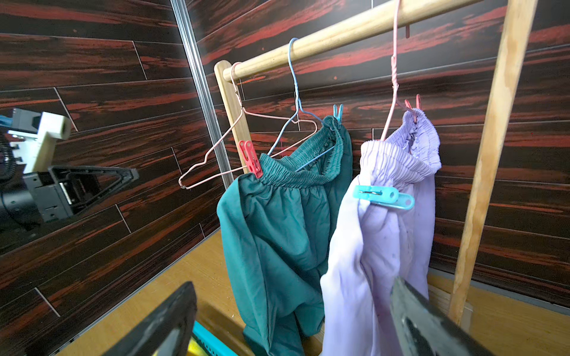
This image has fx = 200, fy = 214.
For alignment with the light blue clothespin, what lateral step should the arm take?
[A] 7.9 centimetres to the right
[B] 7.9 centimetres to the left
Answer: A
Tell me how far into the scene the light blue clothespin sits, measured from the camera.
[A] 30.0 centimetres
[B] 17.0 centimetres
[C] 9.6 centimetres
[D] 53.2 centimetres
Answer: B
